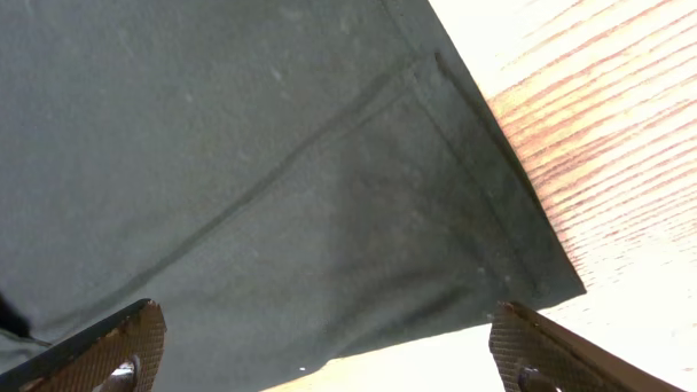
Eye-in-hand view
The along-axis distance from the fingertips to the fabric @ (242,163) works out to 13.4cm.
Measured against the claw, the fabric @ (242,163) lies left.
